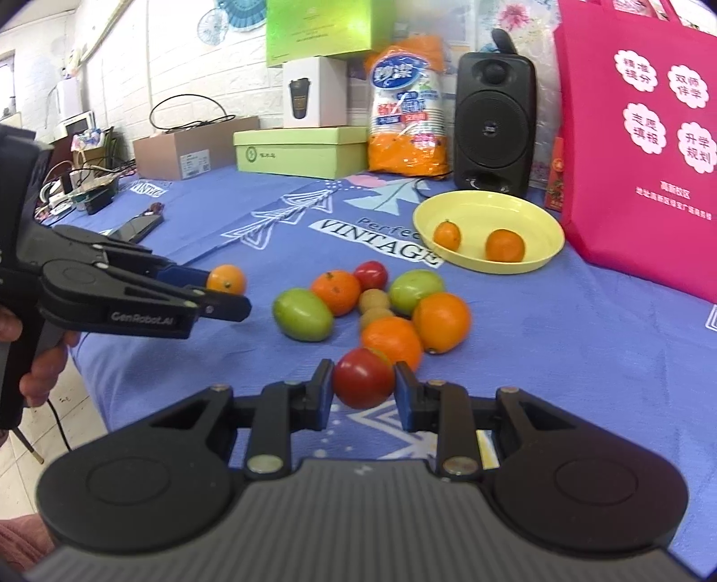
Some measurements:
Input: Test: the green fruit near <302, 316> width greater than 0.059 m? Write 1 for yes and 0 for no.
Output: 0
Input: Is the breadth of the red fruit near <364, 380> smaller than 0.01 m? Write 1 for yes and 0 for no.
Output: 0
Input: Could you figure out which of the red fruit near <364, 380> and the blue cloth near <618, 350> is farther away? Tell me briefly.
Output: Farther: the blue cloth
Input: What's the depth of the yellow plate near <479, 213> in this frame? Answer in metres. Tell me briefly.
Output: It's about 0.422 m away.
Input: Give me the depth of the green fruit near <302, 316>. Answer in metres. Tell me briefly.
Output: 0.231 m, roughly.
